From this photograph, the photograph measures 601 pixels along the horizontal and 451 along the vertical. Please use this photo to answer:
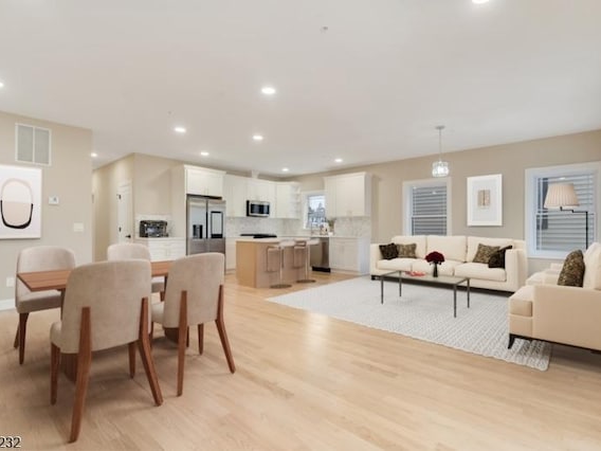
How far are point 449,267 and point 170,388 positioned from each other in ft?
15.7

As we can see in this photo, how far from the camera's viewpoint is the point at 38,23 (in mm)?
2402

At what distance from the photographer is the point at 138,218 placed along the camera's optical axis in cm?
649

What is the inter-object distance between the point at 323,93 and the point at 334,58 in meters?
0.76

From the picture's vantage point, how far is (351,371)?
2.47 m

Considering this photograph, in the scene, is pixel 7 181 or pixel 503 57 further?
pixel 7 181

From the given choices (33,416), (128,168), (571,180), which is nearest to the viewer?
(33,416)

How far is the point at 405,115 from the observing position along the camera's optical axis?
4.33 m

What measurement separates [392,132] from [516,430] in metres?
4.30

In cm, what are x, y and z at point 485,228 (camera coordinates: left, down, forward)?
(-351, 5, 600)

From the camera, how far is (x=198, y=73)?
10.3 feet

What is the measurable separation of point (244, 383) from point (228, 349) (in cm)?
30

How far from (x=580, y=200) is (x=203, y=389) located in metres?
6.18

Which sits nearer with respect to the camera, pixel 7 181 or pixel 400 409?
pixel 400 409

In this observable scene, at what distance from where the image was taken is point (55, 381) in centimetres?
200

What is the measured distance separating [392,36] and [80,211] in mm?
4913

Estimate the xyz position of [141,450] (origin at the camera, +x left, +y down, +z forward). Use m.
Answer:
(0.79, 1.12, 1.58)

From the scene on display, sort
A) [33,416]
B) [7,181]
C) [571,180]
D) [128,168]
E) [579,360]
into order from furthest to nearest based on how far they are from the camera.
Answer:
1. [128,168]
2. [571,180]
3. [7,181]
4. [579,360]
5. [33,416]

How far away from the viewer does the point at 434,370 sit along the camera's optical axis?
248 cm

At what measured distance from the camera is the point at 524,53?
9.00 feet

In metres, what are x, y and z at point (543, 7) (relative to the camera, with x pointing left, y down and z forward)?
(-1.68, -1.50, 2.18)

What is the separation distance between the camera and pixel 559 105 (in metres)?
3.92

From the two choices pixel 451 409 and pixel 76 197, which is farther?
pixel 76 197
